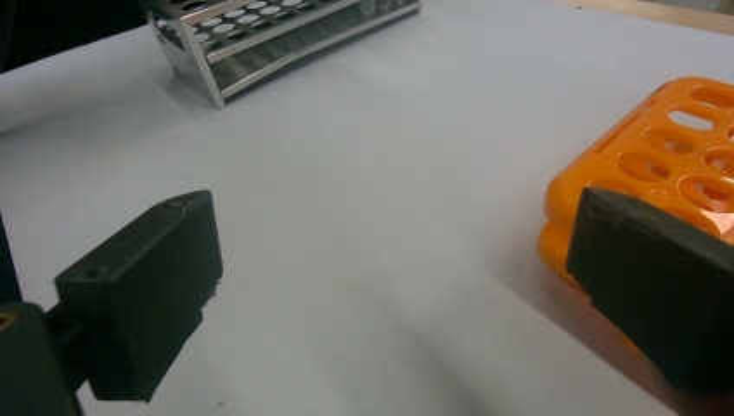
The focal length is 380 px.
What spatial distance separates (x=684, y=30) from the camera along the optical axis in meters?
0.319

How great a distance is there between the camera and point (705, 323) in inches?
2.40

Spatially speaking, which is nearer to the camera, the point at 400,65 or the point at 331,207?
the point at 331,207

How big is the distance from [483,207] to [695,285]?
0.147m

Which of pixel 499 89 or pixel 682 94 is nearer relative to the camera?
pixel 682 94

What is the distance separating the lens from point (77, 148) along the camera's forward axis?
295mm

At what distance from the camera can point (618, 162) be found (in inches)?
6.01

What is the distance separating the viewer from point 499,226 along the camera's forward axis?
0.646ft

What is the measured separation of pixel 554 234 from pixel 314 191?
0.135 metres

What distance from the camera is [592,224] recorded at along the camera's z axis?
79 mm

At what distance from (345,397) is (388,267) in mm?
63

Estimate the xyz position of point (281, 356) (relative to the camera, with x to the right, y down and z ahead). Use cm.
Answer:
(-3.7, 6.4, 16.2)

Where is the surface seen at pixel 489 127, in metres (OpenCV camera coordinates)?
(0.083, -0.054, 0.255)

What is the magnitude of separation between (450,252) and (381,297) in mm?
42

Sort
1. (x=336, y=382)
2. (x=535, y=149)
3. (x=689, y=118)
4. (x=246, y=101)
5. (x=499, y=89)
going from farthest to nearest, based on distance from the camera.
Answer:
(x=246, y=101) → (x=499, y=89) → (x=535, y=149) → (x=689, y=118) → (x=336, y=382)

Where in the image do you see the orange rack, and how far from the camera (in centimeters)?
[676,165], 14.6 centimeters

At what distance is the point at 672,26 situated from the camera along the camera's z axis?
32.6cm

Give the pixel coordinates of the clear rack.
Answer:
[262,39]

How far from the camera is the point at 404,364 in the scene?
0.504 feet
